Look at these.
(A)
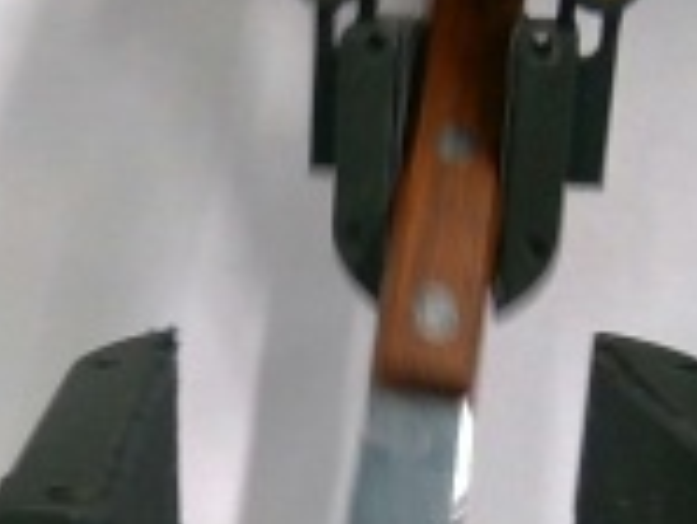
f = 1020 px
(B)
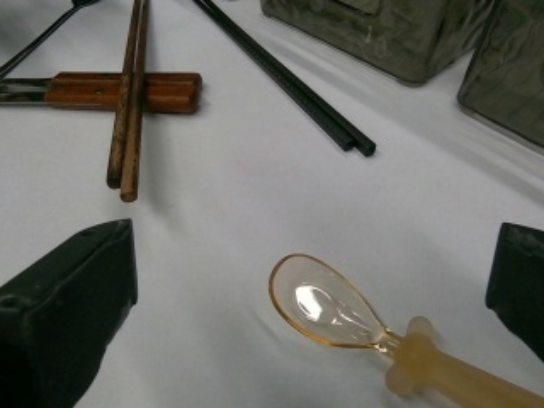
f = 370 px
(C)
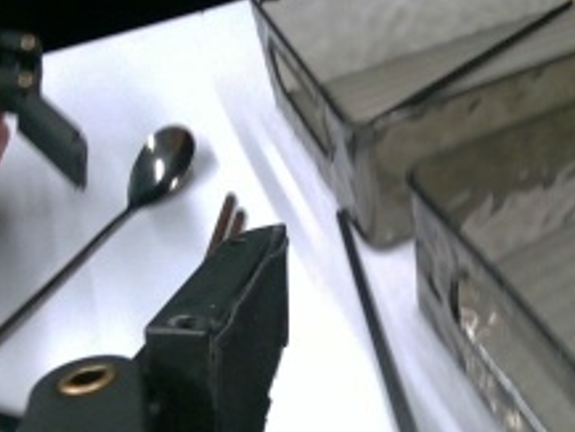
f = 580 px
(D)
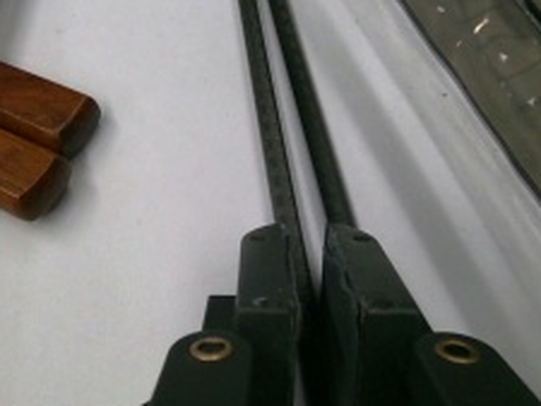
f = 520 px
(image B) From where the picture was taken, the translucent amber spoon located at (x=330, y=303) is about 14.2 cm away.
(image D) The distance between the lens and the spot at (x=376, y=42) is 14.3 cm.
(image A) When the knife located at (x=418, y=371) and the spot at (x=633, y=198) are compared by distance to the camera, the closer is the knife located at (x=418, y=371).
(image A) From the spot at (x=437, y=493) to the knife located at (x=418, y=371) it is 1.5 cm.
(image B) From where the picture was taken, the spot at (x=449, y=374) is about 11.9 cm away.
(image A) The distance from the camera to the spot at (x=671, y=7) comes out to 23.6 cm.
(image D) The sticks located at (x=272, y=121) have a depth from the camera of 12.9 cm.
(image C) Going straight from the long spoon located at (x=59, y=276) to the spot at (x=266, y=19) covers 16.1 cm.
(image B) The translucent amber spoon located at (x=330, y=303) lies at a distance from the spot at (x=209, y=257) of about 5.4 cm.
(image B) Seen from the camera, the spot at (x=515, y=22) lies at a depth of 15.9 cm.
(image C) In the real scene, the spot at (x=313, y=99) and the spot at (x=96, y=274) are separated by 13.9 cm, point to point.
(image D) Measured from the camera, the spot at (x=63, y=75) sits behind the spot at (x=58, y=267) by 2.3 cm.
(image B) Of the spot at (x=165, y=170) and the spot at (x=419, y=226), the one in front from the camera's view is the spot at (x=419, y=226).
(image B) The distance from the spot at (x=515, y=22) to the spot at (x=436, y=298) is 12.4 cm.
